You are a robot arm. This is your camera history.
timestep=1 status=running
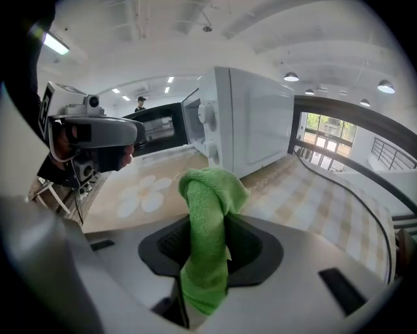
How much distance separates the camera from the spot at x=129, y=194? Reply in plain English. The spot at x=129, y=194 is at a depth of 248 millimeters.
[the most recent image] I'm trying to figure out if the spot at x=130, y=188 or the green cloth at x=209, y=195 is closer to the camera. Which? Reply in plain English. For the spot at x=130, y=188 versus the green cloth at x=209, y=195, closer to the camera is the green cloth at x=209, y=195.
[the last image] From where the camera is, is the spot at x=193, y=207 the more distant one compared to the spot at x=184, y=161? Nope.
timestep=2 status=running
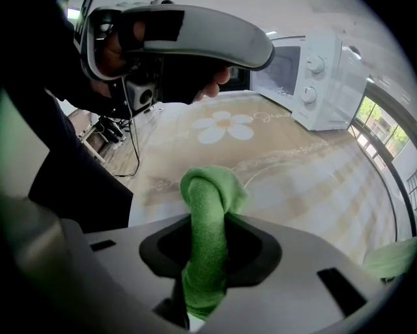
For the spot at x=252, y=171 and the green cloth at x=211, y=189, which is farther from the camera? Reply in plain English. Between the spot at x=252, y=171 and the green cloth at x=211, y=189, the one lying at greater depth is the spot at x=252, y=171.
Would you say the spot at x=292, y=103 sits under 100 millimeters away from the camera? Nope.
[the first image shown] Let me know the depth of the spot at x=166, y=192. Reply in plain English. The spot at x=166, y=192 lies at roughly 248 millimeters from the camera.
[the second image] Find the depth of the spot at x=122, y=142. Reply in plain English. The spot at x=122, y=142 sits 2089 millimeters from the camera.
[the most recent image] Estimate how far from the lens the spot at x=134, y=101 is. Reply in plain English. The camera's distance to the spot at x=134, y=101 comes out to 74 millimeters.
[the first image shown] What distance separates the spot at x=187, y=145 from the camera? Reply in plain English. Along the camera's viewing axis, the spot at x=187, y=145 is 577 millimeters out.
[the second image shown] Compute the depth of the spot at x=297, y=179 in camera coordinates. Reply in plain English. The spot at x=297, y=179 lies at roughly 132 millimeters from the camera.
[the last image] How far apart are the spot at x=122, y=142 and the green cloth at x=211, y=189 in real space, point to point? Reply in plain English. Measured in 3D, the distance from the spot at x=122, y=142 to the green cloth at x=211, y=189 is 3151 millimeters.
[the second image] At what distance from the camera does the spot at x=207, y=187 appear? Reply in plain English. The camera's distance to the spot at x=207, y=187 comes out to 95 millimeters.
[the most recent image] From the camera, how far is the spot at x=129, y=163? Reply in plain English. The spot at x=129, y=163 sits 1532 millimeters from the camera.
